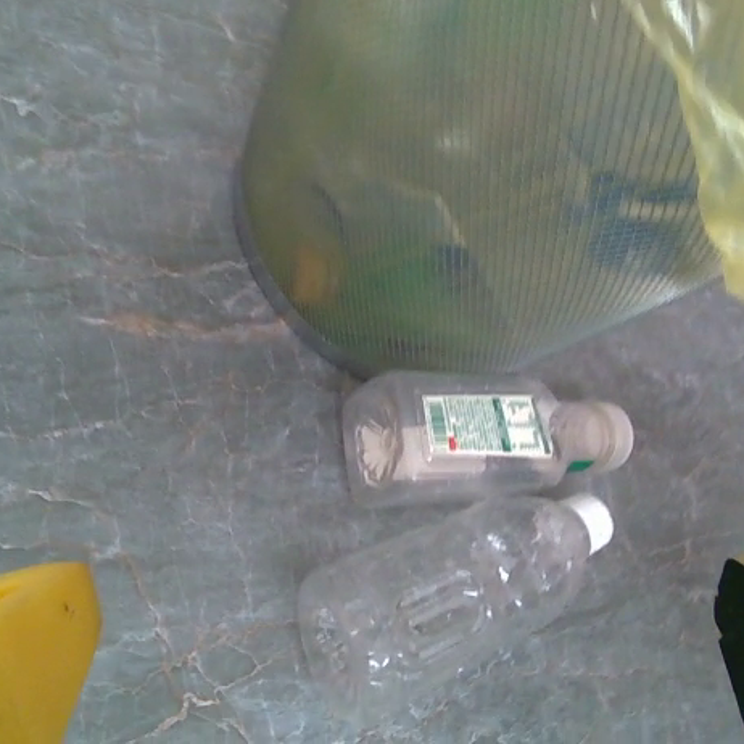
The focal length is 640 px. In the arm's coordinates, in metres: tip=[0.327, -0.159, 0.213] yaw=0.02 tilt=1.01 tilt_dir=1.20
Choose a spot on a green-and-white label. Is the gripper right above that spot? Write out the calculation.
Green-and-white label: pixel (467, 435)
Where the gripper would land: (150, 636)
Offset right in the image ≈ 0.112 m
Offset up in the image ≈ 0.083 m
Image right, in the arm's axes = (cos(yaw), sin(yaw)) = (cos(0.02), sin(0.02)) = (1.000, 0.020)
Image up, in the arm's axes = (-sin(yaw), cos(yaw)) = (-0.020, 1.000)
Move = offset right × image right + offset up × image up = 0.112 × (1.000, 0.020) + 0.083 × (-0.020, 1.000) = (0.110, 0.085) m
Target = tip + move = (0.327, -0.159) + (0.110, 0.085) = (0.437, -0.074) m
Length of the move = √(0.110² + 0.085²) = 0.139 m
Lined up (within 0.02 m)? 0.139 ≥ 0.02, so no
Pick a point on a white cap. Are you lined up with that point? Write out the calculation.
White cap: pixel (591, 520)
Where the gripper would land: (150, 636)
Offset right in the image ≈ 0.195 m
Offset up in the image ≈ 0.055 m
Image right, in the arm's axes = (cos(yaw), sin(yaw)) = (cos(0.02), sin(0.02)) = (1.000, 0.020)
Image up, in the arm's axes = (-sin(yaw), cos(yaw)) = (-0.020, 1.000)
Move = offset right × image right + offset up × image up = 0.195 × (1.000, 0.020) + 0.055 × (-0.020, 1.000) = (0.194, 0.059) m
Target = tip + move = (0.327, -0.159) + (0.194, 0.059) = (0.521, -0.100) m
Length of the move = √(0.194² + 0.059²) = 0.203 m
Lined up (within 0.02 m)? 0.203 ≥ 0.02, so no
